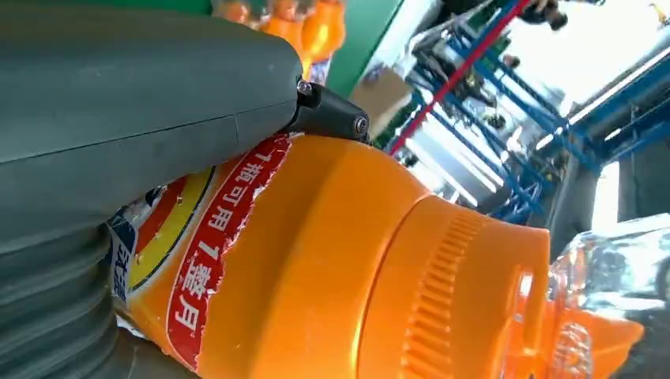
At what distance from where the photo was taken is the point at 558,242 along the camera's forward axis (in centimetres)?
330.7

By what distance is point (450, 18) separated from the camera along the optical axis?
905 millimetres
